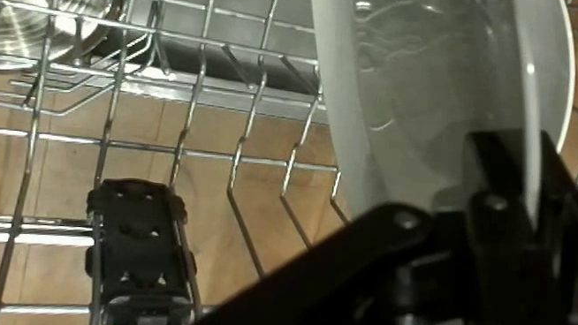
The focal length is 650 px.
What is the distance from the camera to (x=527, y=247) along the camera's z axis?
104mm

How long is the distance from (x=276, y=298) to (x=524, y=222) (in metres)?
0.05

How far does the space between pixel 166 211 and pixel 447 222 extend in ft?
1.11

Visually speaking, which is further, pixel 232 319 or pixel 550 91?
pixel 550 91

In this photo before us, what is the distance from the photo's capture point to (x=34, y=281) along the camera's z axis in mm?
1164

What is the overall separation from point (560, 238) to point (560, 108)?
0.19 meters

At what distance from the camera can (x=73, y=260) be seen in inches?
45.92

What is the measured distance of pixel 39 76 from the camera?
0.41 m

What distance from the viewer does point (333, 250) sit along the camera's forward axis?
11.4 cm

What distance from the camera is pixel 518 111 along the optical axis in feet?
0.48

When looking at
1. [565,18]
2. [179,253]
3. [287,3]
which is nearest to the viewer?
[565,18]

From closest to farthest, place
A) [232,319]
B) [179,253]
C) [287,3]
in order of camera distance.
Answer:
[232,319], [179,253], [287,3]

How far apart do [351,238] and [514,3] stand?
0.07 m

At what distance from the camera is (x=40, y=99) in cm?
41.9

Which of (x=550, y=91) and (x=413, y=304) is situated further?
(x=550, y=91)

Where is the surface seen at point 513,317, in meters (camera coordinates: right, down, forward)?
(0.030, 0.021, 0.086)

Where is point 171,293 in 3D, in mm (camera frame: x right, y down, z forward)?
(-59, 68, 357)

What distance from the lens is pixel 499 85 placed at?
15.4 cm

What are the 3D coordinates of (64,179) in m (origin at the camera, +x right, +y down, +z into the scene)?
(-0.355, 0.025, 1.124)

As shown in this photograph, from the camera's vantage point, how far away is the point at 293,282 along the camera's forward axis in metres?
0.11

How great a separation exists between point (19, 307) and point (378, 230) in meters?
0.26

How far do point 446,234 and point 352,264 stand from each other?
2.3 cm

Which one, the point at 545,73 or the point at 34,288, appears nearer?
the point at 545,73
